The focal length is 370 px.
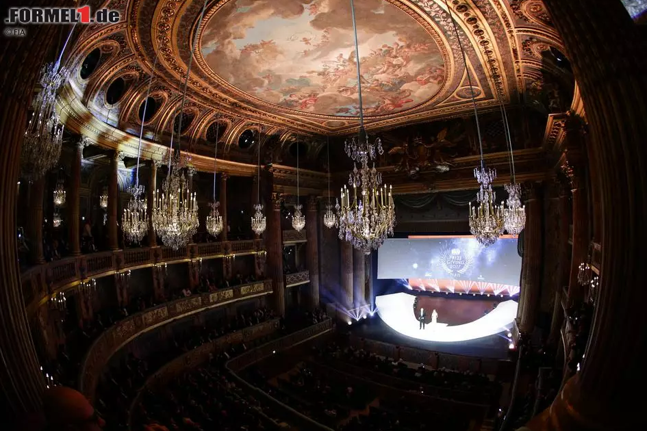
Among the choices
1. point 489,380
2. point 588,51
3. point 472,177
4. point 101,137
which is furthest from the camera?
point 472,177

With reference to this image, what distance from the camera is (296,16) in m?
8.62

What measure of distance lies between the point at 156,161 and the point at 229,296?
6.74m

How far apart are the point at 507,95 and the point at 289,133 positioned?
9.79 m

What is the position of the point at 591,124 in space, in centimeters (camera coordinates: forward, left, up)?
(294, -210, 72)

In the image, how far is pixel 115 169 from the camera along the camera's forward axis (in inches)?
509

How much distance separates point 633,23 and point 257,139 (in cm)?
1696

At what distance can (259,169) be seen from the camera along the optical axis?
18.6 meters

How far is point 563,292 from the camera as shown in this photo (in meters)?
13.3

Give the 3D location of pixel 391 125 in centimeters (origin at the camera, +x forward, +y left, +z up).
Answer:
(1782, -326, 428)

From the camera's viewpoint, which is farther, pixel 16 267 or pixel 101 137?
pixel 101 137

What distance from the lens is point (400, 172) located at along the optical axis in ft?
64.7

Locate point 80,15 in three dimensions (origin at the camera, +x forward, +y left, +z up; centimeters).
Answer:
(428, 278, 229)

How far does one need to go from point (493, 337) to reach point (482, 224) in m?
11.5

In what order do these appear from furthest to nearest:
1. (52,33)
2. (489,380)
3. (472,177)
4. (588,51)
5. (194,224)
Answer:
(472,177), (489,380), (194,224), (52,33), (588,51)

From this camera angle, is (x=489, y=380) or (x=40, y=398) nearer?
(x=40, y=398)

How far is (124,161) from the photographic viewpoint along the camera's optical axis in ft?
51.2

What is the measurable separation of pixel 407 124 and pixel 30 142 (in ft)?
52.1

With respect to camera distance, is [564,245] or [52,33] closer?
[52,33]

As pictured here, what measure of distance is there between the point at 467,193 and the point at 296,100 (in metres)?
10.4

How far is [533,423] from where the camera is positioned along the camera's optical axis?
2.89 metres

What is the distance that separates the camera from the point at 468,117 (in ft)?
53.7

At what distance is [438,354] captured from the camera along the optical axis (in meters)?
16.9
